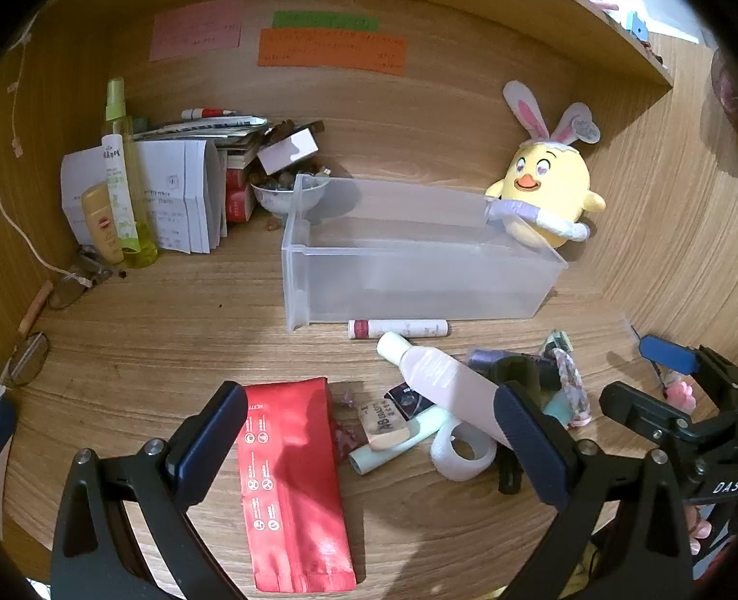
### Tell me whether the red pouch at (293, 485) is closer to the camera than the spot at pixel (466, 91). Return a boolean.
True

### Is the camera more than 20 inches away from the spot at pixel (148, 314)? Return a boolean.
False

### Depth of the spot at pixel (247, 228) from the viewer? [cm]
It's about 35.9 centimetres away.

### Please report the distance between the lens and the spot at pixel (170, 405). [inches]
That's 6.5 inches.

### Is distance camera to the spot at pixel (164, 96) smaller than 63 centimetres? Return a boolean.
True

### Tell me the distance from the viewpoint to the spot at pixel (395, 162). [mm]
About 432 millimetres.

